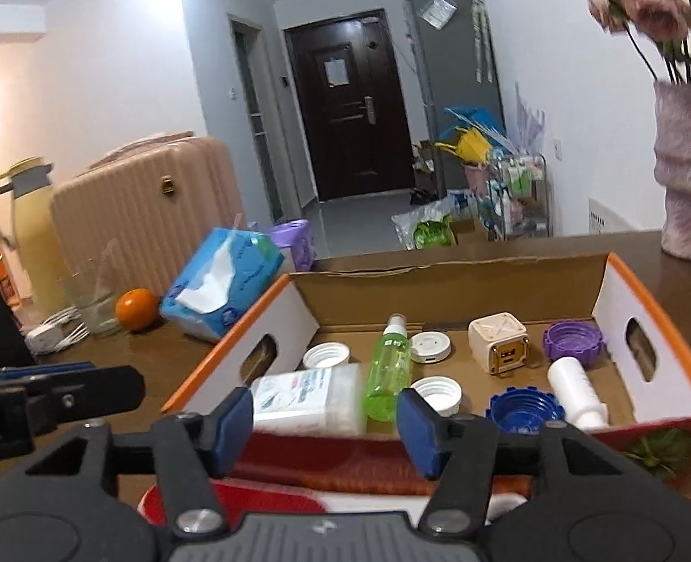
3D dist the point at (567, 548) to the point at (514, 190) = 2.055 metres.
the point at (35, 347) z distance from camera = 0.526 metres.
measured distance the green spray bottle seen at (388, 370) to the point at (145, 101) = 2.988 metres.
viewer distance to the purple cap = 0.316 metres.
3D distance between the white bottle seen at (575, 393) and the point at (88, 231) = 0.664 metres.
